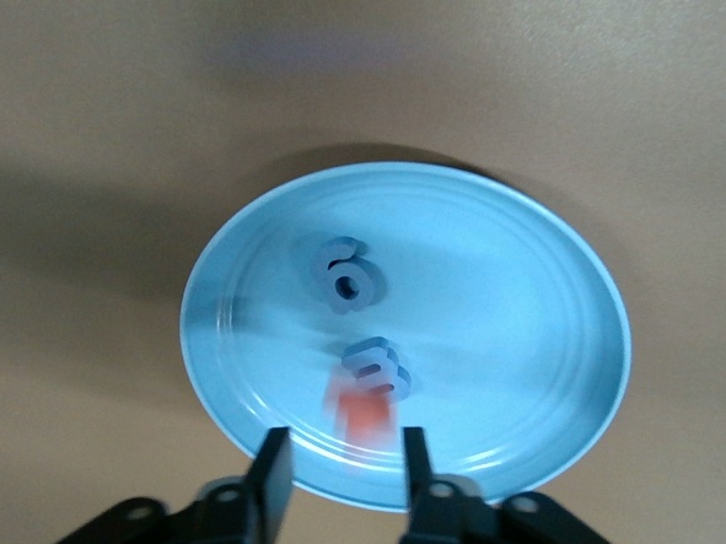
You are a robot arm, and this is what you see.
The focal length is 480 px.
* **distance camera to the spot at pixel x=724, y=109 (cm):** 16.2
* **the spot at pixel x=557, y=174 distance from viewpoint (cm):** 18.1
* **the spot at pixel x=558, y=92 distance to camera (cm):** 16.7
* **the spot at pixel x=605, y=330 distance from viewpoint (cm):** 19.4
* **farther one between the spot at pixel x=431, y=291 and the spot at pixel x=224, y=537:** spot at pixel x=431, y=291
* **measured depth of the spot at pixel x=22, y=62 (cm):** 18.8
